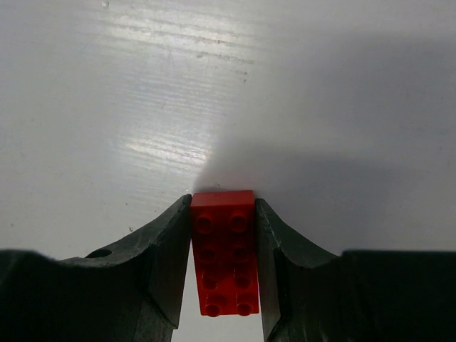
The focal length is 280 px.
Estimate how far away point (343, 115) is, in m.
0.125
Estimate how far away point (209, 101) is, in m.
0.133
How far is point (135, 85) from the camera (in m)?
0.137
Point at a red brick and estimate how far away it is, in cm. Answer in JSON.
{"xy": [223, 253], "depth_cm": 13.8}
